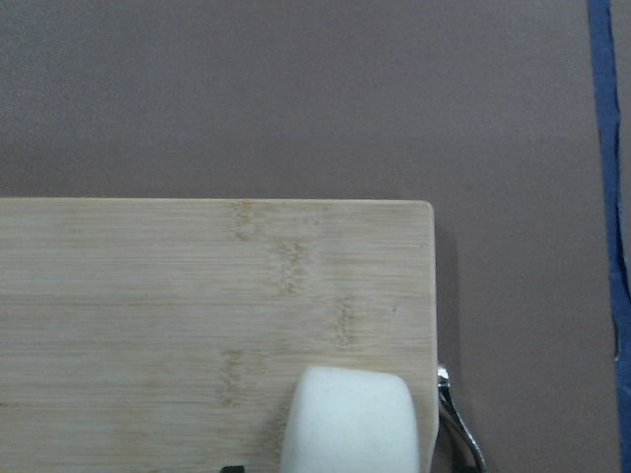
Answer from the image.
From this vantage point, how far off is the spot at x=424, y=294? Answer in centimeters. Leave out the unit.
16.1
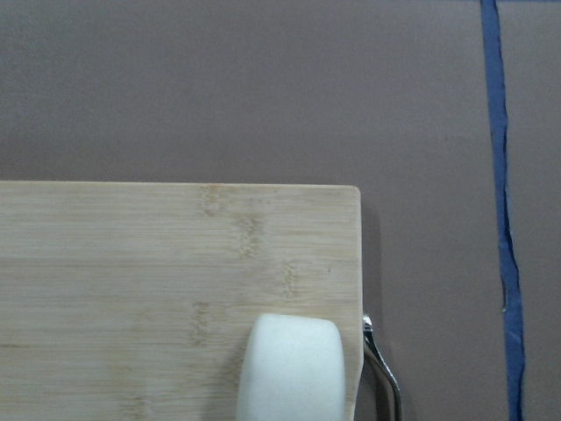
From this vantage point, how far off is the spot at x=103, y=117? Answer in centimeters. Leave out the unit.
20.5
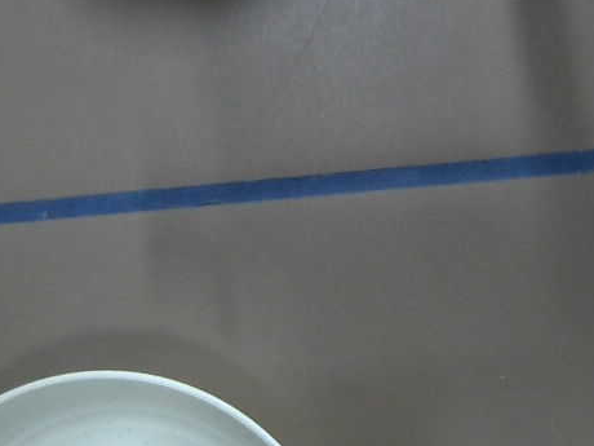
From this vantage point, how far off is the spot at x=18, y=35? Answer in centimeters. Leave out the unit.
26.3
